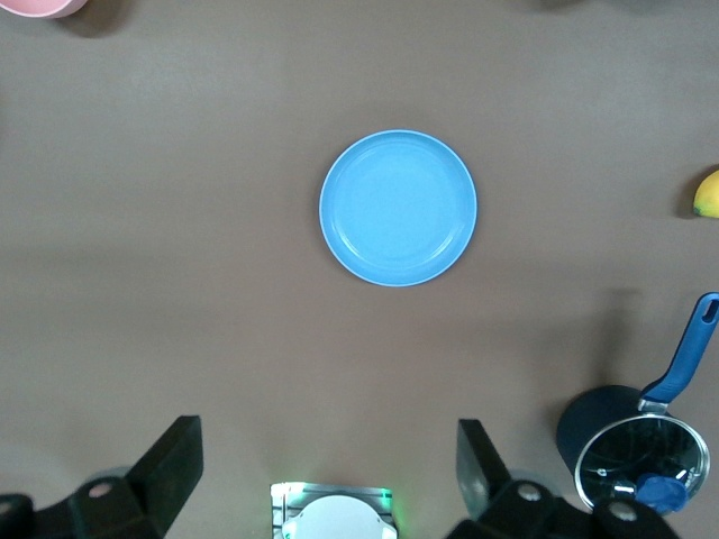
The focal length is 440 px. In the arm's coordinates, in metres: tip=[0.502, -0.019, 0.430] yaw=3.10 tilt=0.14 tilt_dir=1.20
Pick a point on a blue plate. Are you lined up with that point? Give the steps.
Blue plate: pixel (398, 199)
Going straight down, the gripper lands at: (365, 237)
Offset right in the picture ≈ 0.043 m
Offset up in the picture ≈ 0.049 m
Picture right, in the arm's axes = (cos(yaw), sin(yaw)) = (cos(3.10), sin(3.10)) = (-0.999, 0.042)
Picture up, in the arm's axes = (-sin(yaw), cos(yaw)) = (-0.042, -0.999)
Move = offset right × picture right + offset up × picture up = 0.043 × (-0.999, 0.042) + 0.049 × (-0.042, -0.999) = (-0.045, -0.047) m
New position = tip + move = (0.502, -0.019) + (-0.045, -0.047) = (0.457, -0.066) m
Distance to move = √((-0.045)² + (-0.047)²) = 0.065 m
Lined up (within 0.02 m)? 0.065 ≥ 0.02, so no
